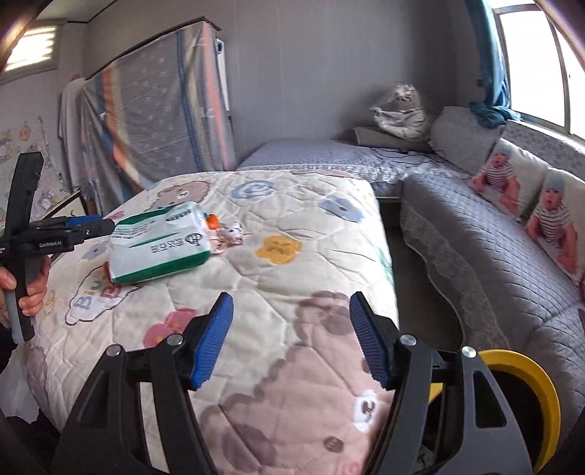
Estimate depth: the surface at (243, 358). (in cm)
17.1
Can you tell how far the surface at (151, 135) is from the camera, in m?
1.438
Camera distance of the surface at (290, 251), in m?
0.300
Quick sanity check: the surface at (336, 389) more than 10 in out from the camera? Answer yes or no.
no
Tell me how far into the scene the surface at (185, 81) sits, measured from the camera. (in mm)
1217
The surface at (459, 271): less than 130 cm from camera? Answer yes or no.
yes
